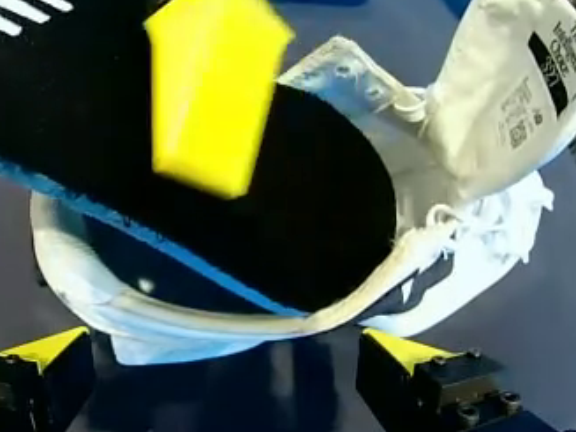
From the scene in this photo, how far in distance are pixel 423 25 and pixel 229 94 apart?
1.211 ft

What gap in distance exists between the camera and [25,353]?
0.248 ft

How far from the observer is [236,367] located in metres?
0.185

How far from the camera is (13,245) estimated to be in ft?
0.588

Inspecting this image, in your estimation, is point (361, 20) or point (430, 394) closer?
point (430, 394)

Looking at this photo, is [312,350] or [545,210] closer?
[312,350]

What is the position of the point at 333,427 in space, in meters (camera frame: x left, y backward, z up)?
(-0.029, -0.181, -0.116)

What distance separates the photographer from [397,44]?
0.318 m

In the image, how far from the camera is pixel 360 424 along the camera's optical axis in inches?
7.25

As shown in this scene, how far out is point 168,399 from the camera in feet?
0.557

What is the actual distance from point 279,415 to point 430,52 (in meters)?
0.335

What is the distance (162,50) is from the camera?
0.061m

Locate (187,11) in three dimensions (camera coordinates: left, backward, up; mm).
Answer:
(17, -59, 38)

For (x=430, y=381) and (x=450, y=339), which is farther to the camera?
(x=450, y=339)

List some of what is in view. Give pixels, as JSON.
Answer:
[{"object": "shoe", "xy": [460, 115]}, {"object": "insole", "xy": [20, 62]}]

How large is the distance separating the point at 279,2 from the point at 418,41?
14.3 centimetres

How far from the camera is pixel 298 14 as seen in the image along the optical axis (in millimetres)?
308

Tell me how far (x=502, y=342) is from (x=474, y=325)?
0.101 ft
